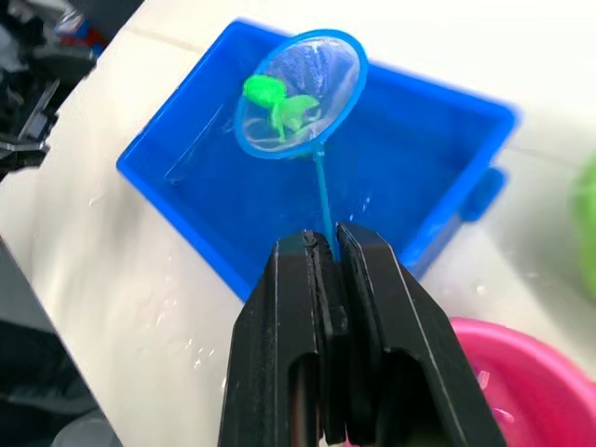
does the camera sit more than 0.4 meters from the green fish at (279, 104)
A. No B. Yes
A
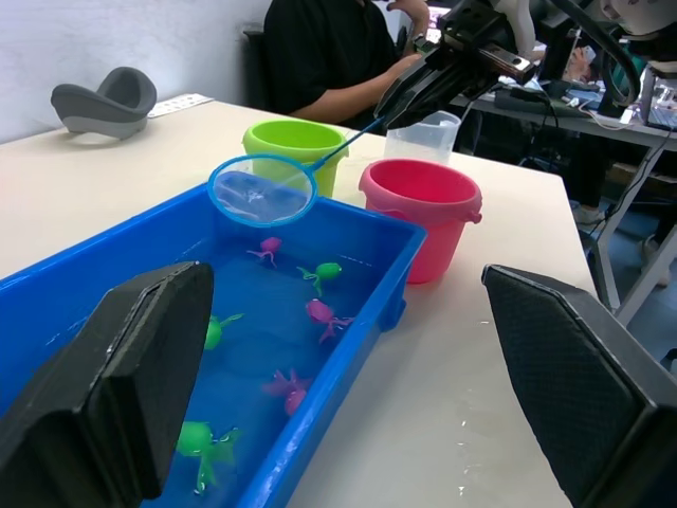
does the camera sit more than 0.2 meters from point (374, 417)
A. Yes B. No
A
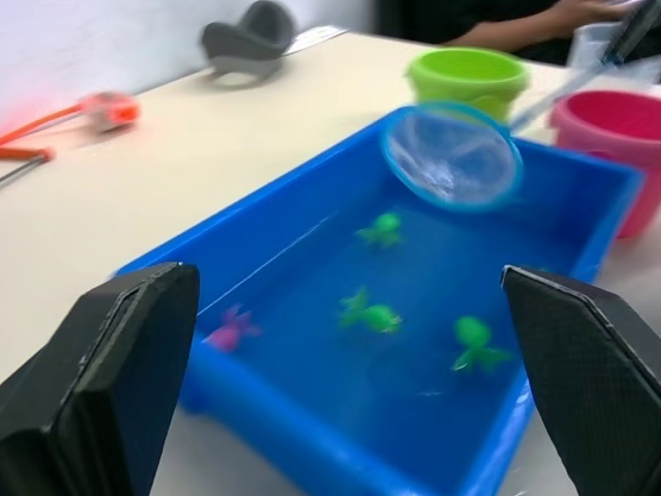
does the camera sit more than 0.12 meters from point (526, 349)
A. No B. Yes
A
